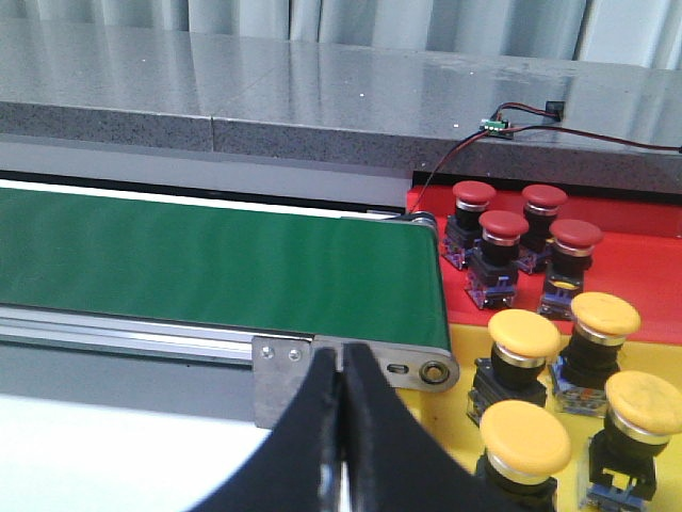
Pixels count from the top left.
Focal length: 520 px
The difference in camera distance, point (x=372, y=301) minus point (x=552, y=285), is -0.088 meters.
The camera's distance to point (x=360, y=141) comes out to 0.550 meters.
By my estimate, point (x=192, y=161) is 0.593 meters from the camera.
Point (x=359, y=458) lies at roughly 0.074 meters from the camera.
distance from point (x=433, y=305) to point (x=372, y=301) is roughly 0.037 meters
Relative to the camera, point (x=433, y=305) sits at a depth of 0.322 meters.
